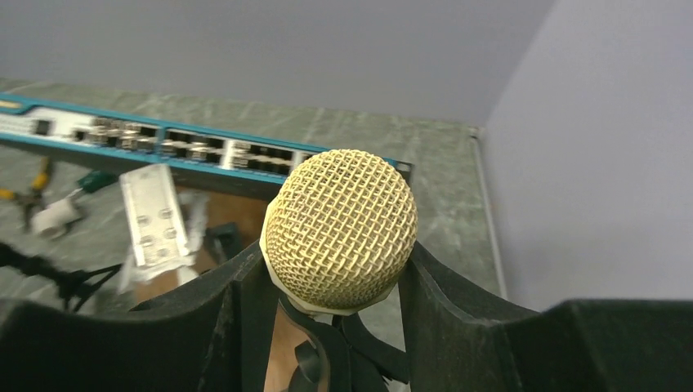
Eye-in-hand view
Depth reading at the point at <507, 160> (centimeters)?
about 67.8 cm
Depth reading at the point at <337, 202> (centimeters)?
about 10.2 cm
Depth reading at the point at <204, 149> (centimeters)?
about 34.2 cm
